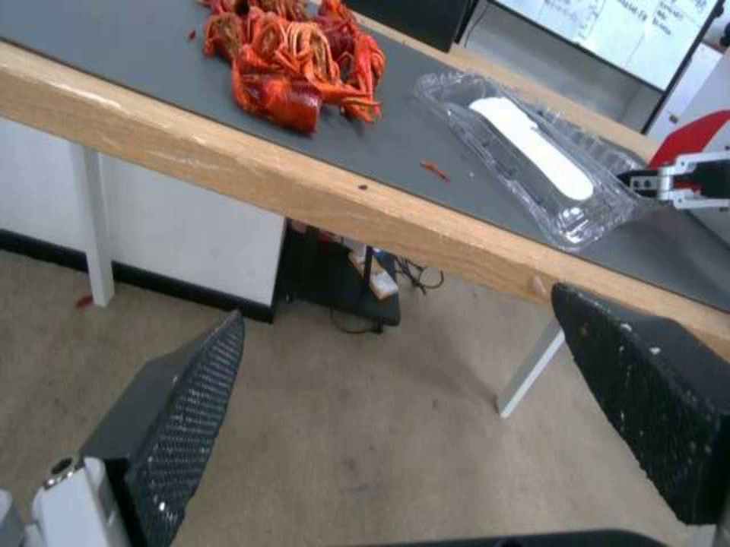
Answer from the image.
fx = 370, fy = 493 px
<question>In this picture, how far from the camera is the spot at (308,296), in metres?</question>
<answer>1.203</answer>
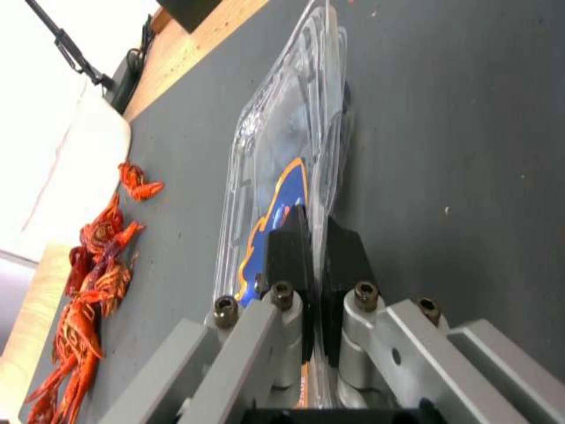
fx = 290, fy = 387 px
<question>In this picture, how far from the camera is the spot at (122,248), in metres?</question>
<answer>0.329</answer>
